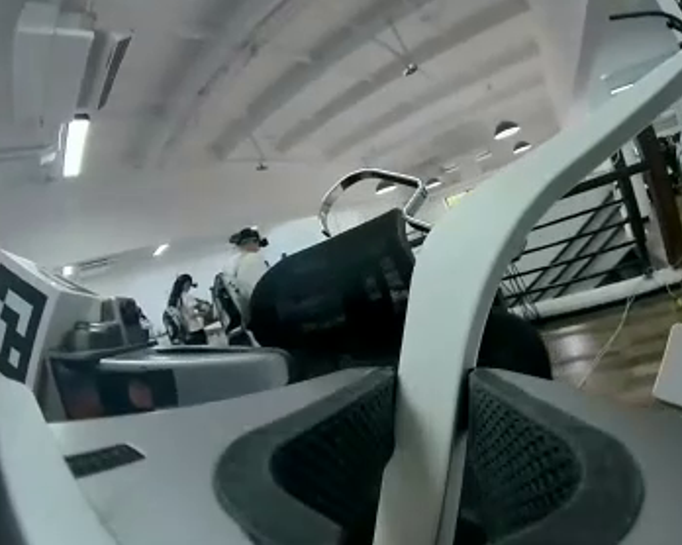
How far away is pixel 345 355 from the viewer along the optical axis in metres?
0.446

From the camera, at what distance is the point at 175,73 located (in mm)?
2811

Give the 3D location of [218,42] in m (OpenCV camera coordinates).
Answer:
(-1.375, -2.185, 2.495)

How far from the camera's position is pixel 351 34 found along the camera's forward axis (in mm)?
2995

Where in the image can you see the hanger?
[449, 379]

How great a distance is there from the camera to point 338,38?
3053 mm

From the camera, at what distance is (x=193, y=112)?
348.3 centimetres

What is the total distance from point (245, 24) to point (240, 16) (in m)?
0.099

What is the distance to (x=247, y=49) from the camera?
103.25 inches

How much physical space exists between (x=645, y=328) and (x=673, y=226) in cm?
85.6

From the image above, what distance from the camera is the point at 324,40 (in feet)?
10.028

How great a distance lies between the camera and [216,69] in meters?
2.842

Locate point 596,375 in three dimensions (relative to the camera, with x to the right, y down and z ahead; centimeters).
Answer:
(142.2, 67.9, 130.1)
